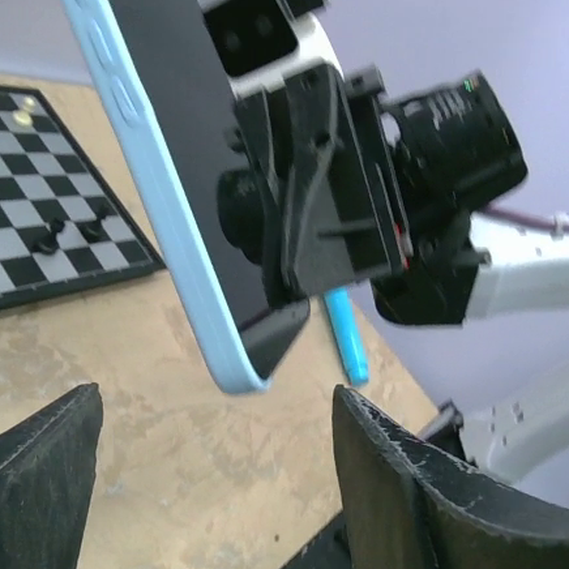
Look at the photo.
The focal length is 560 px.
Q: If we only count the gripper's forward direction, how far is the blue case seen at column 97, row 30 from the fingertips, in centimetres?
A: 5.8 centimetres more.
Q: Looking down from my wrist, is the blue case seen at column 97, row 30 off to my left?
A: yes
